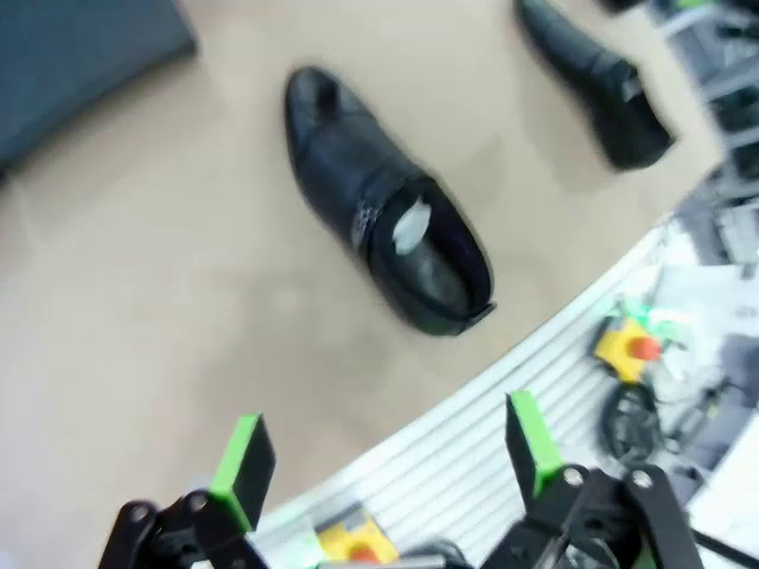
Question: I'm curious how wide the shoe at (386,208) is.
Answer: 86 mm, roughly.

